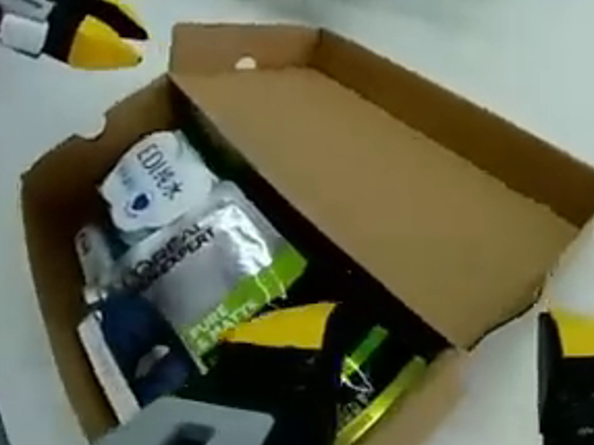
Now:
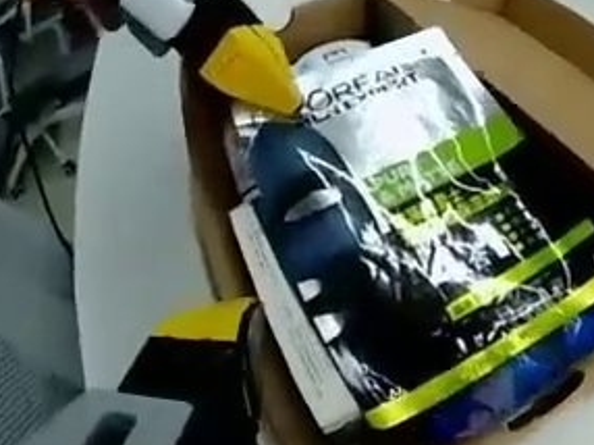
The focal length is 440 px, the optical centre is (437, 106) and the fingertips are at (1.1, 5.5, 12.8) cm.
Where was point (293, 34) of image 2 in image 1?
[109, 140]
